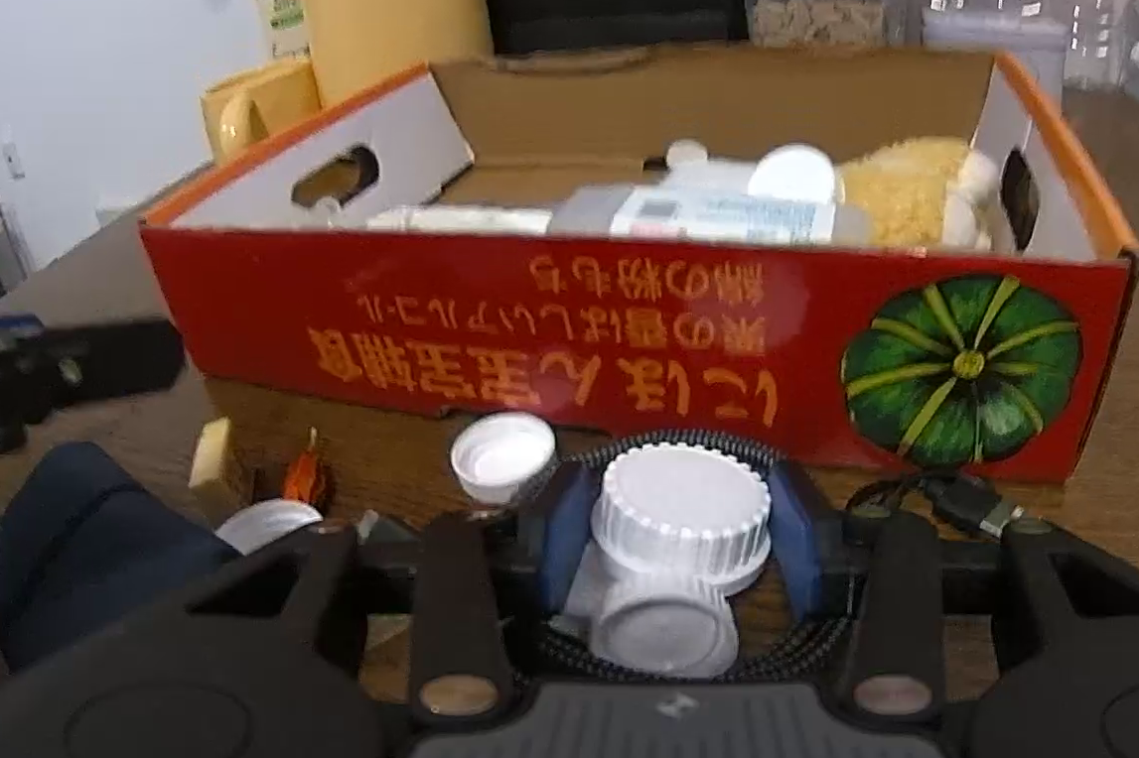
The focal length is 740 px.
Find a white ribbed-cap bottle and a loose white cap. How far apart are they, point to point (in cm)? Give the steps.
White ribbed-cap bottle: at (683, 516), depth ≈ 12.6 cm
Loose white cap: at (501, 455), depth ≈ 20.3 cm
Gap across the image ≈ 5.2 cm
Depth gap = 20.3 - 12.6 = 7.7 cm
Straight-line distance = √(gap across the image² + depth gap²) = √(5.2² + 7.7²) = 9.3 cm
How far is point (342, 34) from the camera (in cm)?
45.2
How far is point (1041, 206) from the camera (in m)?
0.226
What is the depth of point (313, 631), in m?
0.064
